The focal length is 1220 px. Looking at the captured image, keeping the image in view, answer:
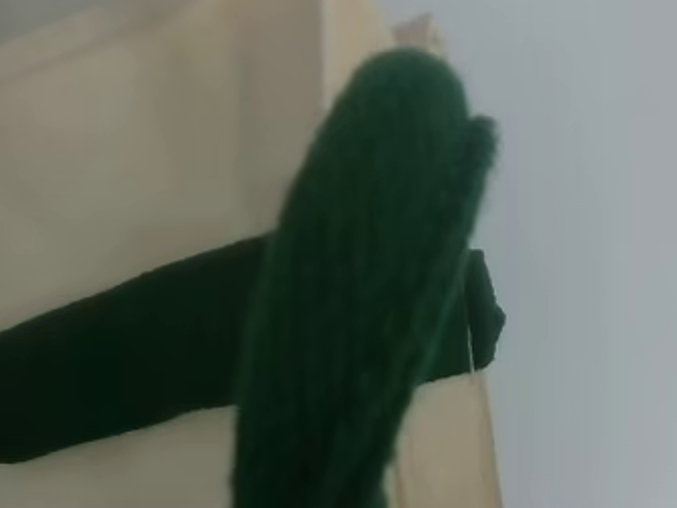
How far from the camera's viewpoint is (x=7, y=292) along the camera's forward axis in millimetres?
410

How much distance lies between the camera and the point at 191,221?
0.411m

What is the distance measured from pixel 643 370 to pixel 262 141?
0.163 metres

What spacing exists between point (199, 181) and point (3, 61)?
8.4 centimetres

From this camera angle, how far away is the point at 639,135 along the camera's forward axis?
18.56 inches

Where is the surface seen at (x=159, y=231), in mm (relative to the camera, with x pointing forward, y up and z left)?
(411, 8, 60)

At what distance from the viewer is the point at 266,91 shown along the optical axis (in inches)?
16.31

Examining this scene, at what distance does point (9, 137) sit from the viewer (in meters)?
0.421

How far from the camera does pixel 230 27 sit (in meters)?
0.423

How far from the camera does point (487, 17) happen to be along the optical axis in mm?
471

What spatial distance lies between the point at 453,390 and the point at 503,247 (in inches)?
2.30

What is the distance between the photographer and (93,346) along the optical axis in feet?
1.299

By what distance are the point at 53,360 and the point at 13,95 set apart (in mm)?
96

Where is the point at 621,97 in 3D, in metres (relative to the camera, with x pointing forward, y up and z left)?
(0.473, 0.058, -0.105)

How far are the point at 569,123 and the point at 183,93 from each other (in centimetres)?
14.7

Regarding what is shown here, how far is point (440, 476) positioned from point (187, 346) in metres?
0.100

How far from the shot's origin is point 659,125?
47.4cm

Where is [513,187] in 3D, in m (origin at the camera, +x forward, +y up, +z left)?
(0.459, 0.024, -0.064)
